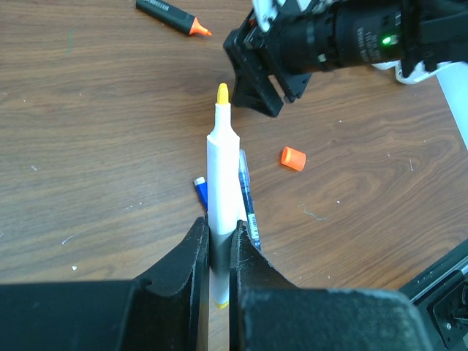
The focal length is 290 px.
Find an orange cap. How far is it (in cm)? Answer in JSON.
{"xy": [293, 159], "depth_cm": 39.5}
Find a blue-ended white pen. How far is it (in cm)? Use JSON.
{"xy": [244, 178], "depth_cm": 36.1}
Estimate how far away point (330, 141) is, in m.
0.457
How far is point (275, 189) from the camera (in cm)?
38.8
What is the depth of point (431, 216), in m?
0.528
